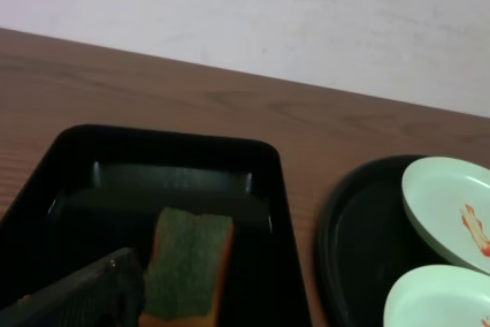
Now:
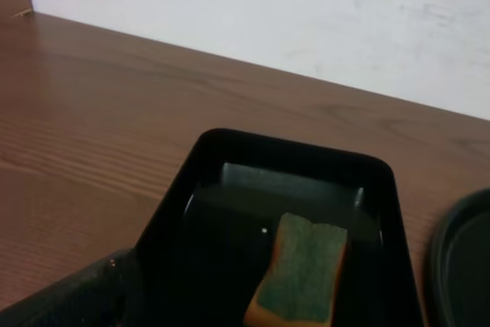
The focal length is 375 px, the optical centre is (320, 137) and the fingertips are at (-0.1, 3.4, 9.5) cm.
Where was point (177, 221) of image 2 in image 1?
[36, 233]
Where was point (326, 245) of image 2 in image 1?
[209, 236]
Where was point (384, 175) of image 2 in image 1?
[271, 158]
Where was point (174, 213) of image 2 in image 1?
[31, 224]
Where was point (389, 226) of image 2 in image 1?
[277, 208]
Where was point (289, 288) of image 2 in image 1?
[168, 286]
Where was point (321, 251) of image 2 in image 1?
[204, 243]
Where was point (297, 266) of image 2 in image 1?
[177, 262]
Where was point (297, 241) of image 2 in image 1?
[177, 235]
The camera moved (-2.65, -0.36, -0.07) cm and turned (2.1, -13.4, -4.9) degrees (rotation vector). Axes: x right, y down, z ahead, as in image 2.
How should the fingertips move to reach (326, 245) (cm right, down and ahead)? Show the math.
Match in image 1: (209, 236)
Lens distortion: small
Without the rotation = (209, 236) rotated by (-2.1, 13.4, 4.9) degrees = (291, 240)
Disparity in x = 291 - 326 = -35 px
Pixels from centre = 291 - 320 = -29 px
Depth = (focal length * move right - pixels from centre * move ahead) / disparity = (375 * (-2.65) - (-29) * (-0.07)) / (-35) = (-993.75 - 2.03) / (-35) = -995.78 / (-35) = 28.5 cm
Right of the camera = (x - centre x) * depth / focal length = (326 - 320) * 28.5 / 375 = 0.5 cm
Down from the camera = (y - centre y) * depth / focal length = (245 - 137) * 28.5 / 375 = 8.2 cm
Offset = (right, down, depth) - fingertips = (0.5, 8.2, 28.5) - (-0.1, 3.4, 9.5) = (0.6, 4.8, 19.0) cm
Would the fingertips close on that exact spot? no
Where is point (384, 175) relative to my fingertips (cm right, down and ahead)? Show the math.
Match in image 1: (271, 158)
Lens distortion: small
Without the rotation = (271, 158) rotated by (-2.1, 13.4, 4.9) degrees = (357, 171)
Disparity in x = 357 - 384 = -27 px
Pixels from centre = 357 - 320 = 37 px
Depth = (focal length * move right - pixels from centre * move ahead) / disparity = (375 * (-2.65) - 37 * (-0.07)) / (-27) = (-993.75 - (-2.59)) / (-27) = -991.16 / (-27) = 36.7 cm
Right of the camera = (x - centre x) * depth / focal length = (384 - 320) * 36.7 / 375 = 6.3 cm
Down from the camera = (y - centre y) * depth / focal length = (175 - 137) * 36.7 / 375 = 3.7 cm
Offset = (right, down, depth) - fingertips = (6.3, 3.7, 36.7) - (-0.1, 3.4, 9.5) = (6.4, 0.3, 27.2) cm
Would the fingertips close on that exact spot? no
